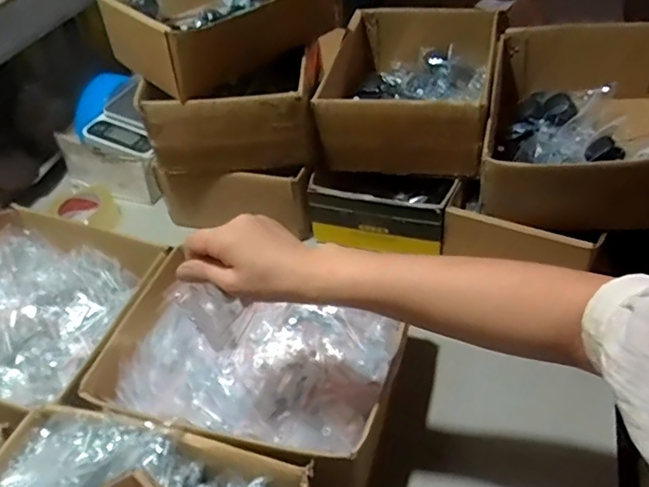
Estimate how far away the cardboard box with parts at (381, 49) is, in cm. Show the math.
Endpoints: (313, 96), (490, 96)
Real size ≈ 29.3 cm
Apparent size = 490 − 313 = 177 px
Focal length ≈ 560 px
Distance from the camera = focal length × real size ÷ apparent size = 560 × 29.3 ÷ 177 = 92.7 cm
